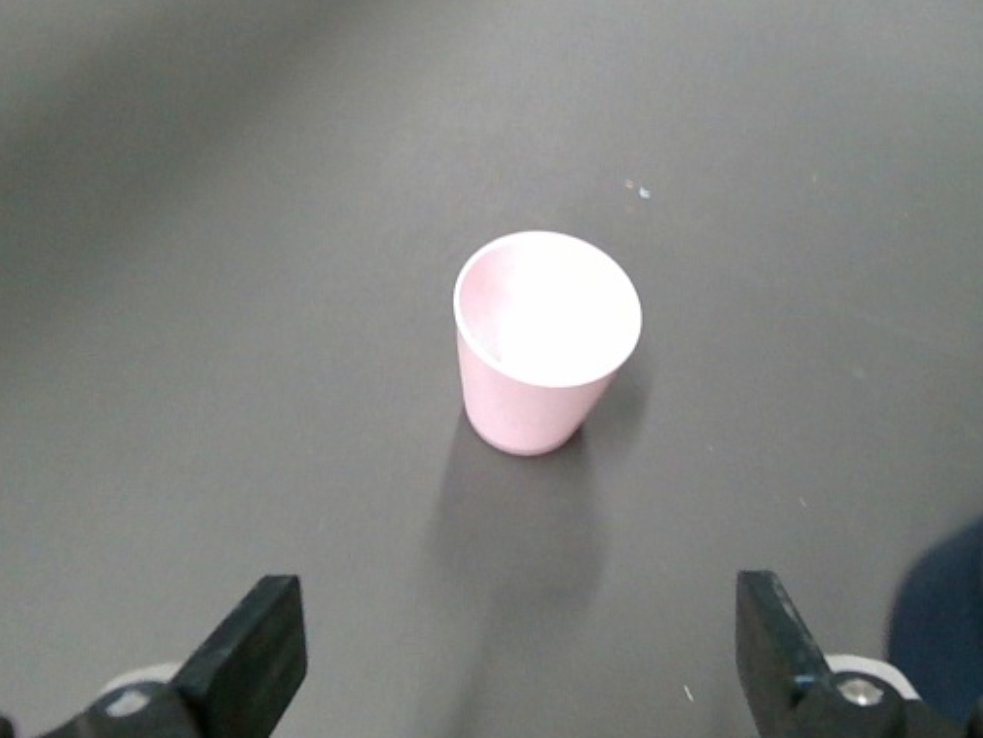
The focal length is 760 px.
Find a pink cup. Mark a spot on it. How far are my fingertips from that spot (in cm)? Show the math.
Where the fingertips would meet: pixel (523, 624), depth ≈ 16.4 cm
Pink cup: pixel (549, 312), depth ≈ 34.4 cm
Forward = object depth − fingertip depth = 34.4 − 16.4 = 18.0 cm
Right of the fingertips ≈ 0.1 cm
Down from the fingertips ≈ -7.4 cm
Distance = √(forward² + right² + down²) = √(18.0² + 0.1² + (-7.4)²) = 19.5 cm
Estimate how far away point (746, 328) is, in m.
0.420
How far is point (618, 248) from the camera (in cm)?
43.7
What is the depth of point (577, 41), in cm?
54.4
